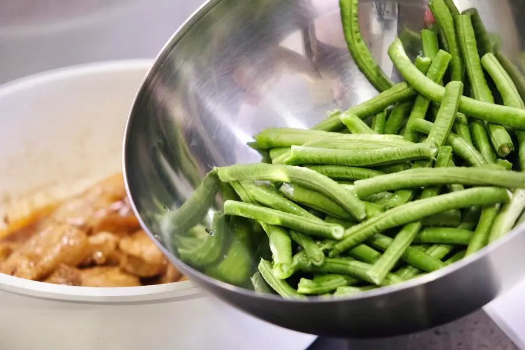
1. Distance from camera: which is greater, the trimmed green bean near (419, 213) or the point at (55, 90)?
The point at (55, 90)
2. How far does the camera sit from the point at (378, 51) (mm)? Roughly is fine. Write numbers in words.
Three hundred forty-nine millimetres
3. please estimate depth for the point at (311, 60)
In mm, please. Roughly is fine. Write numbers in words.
Three hundred fifty-five millimetres
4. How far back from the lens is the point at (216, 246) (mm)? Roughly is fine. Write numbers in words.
Three hundred three millimetres
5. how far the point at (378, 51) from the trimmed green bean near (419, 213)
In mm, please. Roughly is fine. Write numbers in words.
One hundred three millimetres
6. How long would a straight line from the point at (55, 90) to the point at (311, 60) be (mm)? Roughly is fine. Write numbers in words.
One hundred forty-seven millimetres
